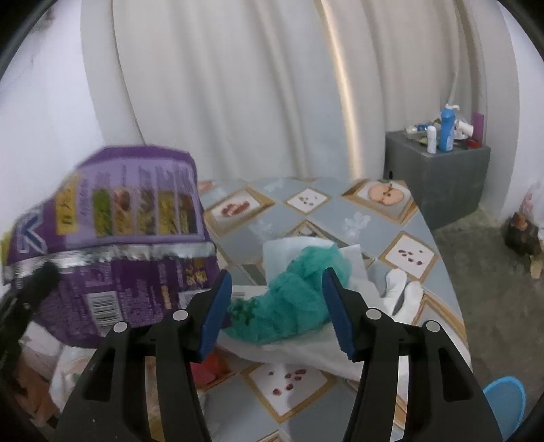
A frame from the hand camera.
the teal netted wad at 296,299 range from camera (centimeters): 13.8
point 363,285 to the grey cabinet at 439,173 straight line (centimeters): 77.1
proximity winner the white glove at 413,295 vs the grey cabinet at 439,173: white glove
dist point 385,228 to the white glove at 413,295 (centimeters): 13.0
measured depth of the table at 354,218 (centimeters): 32.1
